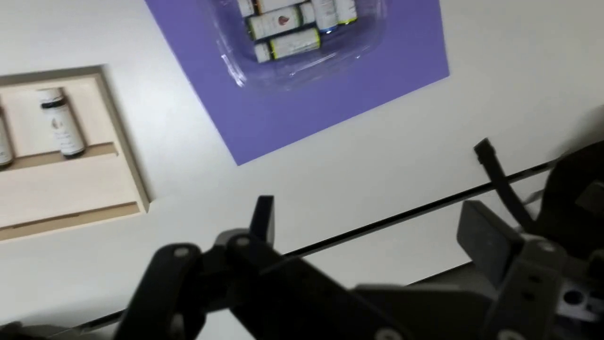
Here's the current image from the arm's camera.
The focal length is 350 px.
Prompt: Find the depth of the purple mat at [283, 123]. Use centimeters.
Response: From the viewpoint of this photo, the purple mat at [283, 123] is 47.2 cm away.

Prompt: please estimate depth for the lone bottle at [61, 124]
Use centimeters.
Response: The range from the camera to the lone bottle at [61, 124] is 38.9 cm.

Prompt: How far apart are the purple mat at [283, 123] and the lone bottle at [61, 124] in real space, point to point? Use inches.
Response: The distance from the purple mat at [283, 123] to the lone bottle at [61, 124] is 10.2 in.

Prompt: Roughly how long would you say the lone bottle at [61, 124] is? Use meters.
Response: Measured along its longest side, the lone bottle at [61, 124] is about 0.081 m.

